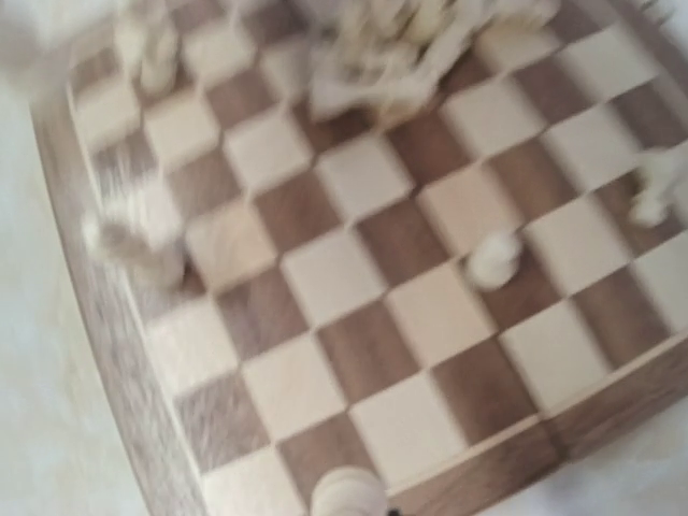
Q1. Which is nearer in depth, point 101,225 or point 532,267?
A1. Going with point 101,225.

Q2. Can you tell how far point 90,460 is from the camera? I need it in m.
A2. About 0.219 m from the camera.

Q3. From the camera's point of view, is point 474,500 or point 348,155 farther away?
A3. Point 348,155, by depth.

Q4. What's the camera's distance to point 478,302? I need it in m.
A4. About 0.191 m.

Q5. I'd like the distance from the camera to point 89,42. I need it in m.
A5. It's roughly 0.258 m from the lens.

